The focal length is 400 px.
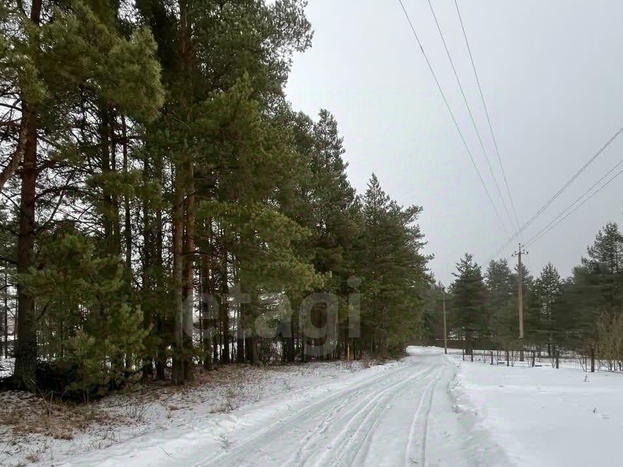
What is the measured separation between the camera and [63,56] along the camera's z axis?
616 cm

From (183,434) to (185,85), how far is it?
8590 mm

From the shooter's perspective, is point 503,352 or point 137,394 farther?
point 503,352

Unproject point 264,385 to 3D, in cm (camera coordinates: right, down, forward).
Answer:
(-157, 497, 1296)

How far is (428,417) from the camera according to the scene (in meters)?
7.94

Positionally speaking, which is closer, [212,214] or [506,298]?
[212,214]

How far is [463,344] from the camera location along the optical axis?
210 ft

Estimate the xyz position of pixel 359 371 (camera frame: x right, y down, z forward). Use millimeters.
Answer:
(2234, 6669, 19531)

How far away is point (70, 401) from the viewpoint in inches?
352

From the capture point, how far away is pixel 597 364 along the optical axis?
73.2 feet

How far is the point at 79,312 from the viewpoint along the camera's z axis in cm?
775

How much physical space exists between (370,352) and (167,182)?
29.1 meters

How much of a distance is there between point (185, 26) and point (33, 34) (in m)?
5.89

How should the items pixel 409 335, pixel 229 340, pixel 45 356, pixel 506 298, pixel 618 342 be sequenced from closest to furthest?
1. pixel 45 356
2. pixel 618 342
3. pixel 229 340
4. pixel 409 335
5. pixel 506 298

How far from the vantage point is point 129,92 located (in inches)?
263

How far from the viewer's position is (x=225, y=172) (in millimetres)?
10645

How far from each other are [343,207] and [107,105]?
18.8 m

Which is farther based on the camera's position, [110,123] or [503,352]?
[503,352]

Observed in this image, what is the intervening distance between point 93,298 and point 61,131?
3611mm

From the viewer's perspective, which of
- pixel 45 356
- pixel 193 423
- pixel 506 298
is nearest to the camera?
pixel 193 423

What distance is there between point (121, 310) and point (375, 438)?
17.0 ft

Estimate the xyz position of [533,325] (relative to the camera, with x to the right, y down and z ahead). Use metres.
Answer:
(25.33, 10.68, 48.88)

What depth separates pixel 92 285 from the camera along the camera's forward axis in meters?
7.31
